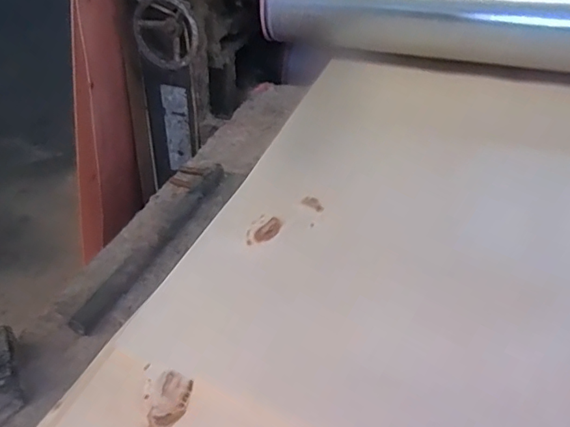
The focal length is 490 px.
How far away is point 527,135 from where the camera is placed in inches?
48.55

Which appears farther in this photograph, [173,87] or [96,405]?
[173,87]

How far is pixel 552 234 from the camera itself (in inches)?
43.74

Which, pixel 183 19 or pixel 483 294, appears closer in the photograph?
pixel 483 294

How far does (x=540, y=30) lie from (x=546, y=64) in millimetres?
100

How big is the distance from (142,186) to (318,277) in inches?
30.07

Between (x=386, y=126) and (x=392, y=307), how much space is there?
25.22 inches

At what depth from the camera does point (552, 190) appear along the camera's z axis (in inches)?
45.55

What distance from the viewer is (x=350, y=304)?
0.828 meters

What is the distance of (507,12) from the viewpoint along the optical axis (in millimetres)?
1179

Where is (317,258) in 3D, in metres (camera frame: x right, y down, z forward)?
(0.052, 0.077, 0.842)

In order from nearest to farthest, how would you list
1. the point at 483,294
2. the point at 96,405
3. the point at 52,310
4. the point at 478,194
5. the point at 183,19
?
the point at 96,405 → the point at 52,310 → the point at 483,294 → the point at 183,19 → the point at 478,194

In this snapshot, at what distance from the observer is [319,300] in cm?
82.5

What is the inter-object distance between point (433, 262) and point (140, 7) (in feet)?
2.691

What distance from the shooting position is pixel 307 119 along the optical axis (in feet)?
4.065

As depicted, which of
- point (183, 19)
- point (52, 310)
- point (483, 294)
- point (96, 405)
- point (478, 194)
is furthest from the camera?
point (478, 194)

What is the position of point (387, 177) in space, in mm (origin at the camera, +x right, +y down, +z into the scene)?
(225, -79, 1156)

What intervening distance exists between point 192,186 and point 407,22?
0.679 metres

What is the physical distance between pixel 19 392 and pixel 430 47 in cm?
119.5

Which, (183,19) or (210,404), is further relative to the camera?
(183,19)

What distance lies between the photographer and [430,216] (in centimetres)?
107.0

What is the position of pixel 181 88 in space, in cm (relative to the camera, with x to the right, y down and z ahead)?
(-26.9, -31.9, 125.2)

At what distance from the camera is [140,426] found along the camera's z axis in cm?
56.4
